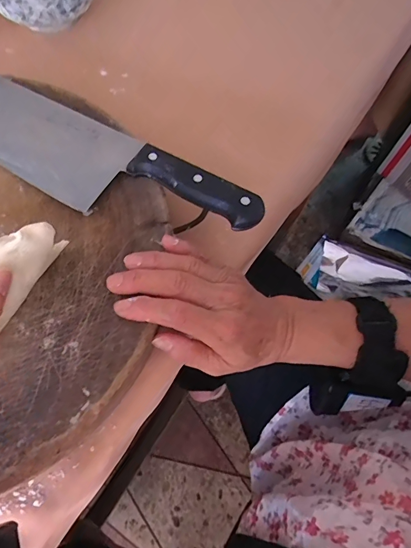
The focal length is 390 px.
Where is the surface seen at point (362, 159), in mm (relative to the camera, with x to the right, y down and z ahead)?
(547, -402, 1382)

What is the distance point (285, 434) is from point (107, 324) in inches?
9.82

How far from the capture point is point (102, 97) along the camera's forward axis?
0.411 metres

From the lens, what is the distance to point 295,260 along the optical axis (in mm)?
1227

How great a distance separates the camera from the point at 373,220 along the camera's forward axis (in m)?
1.037

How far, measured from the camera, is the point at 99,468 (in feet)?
0.869

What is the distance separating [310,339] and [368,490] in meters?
0.107

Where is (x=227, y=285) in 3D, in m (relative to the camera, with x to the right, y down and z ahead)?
(0.016, 0.008, 0.283)

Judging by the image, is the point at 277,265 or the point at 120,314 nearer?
the point at 120,314

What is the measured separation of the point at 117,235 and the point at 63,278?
52 mm

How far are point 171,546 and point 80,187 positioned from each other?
83.9 centimetres

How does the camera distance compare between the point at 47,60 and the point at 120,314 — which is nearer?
the point at 120,314

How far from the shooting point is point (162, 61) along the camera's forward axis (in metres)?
0.420

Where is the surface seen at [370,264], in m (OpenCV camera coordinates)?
(0.482, -0.029, 1.165)

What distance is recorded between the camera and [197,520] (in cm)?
85.9

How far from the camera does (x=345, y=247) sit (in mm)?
1170

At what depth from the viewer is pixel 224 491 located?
0.884 metres

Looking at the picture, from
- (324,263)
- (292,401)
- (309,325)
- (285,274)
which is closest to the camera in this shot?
(309,325)

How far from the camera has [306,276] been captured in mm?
1159

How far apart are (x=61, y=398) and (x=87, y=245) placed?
111mm

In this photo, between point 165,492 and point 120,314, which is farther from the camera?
point 165,492

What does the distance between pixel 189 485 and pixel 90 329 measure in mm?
770

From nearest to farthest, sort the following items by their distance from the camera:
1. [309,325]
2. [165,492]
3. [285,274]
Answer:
[309,325]
[285,274]
[165,492]
